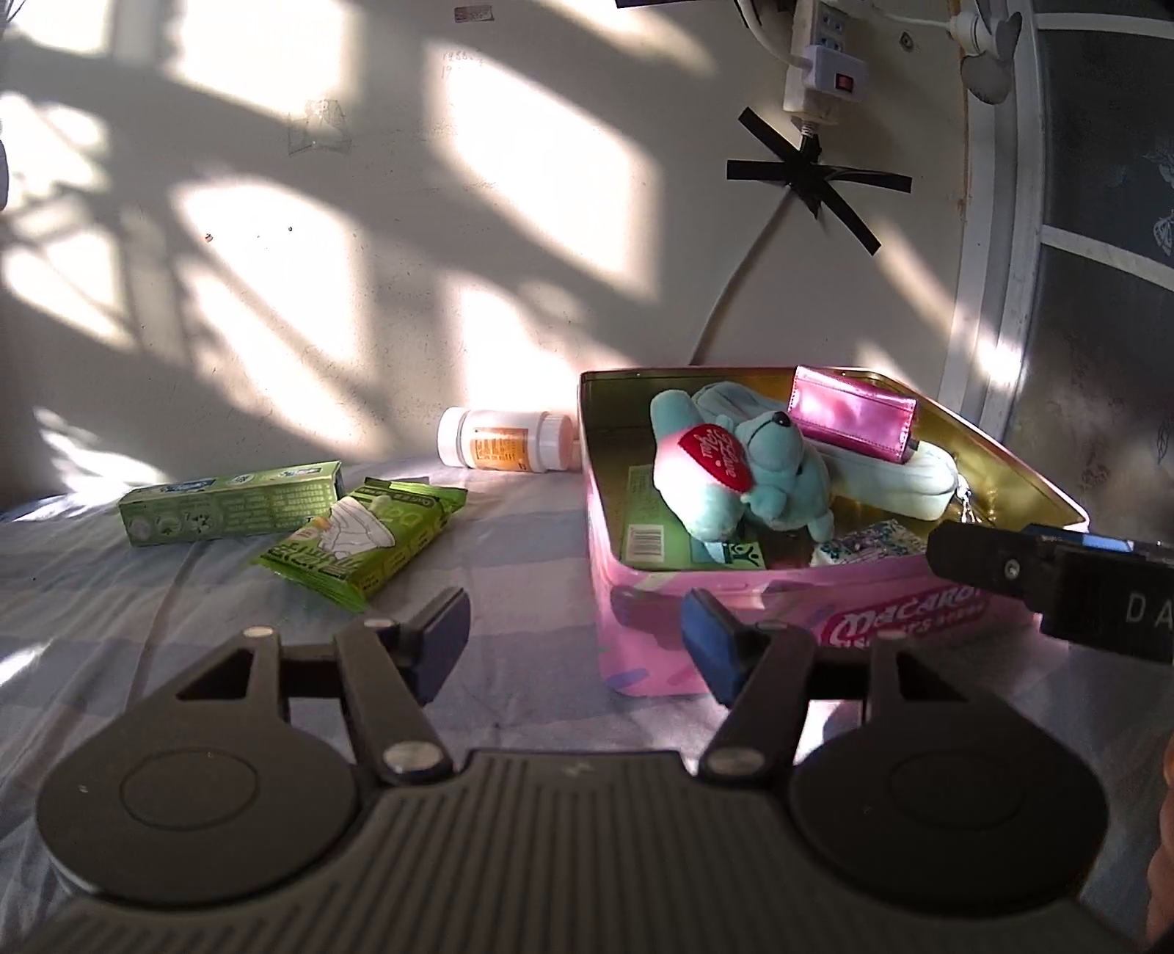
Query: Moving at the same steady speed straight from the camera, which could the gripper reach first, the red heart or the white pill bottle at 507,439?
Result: the red heart
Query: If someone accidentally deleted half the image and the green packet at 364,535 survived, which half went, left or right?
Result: right
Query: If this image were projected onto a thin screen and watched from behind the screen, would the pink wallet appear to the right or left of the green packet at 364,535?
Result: left
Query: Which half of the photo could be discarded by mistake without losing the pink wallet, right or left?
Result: left
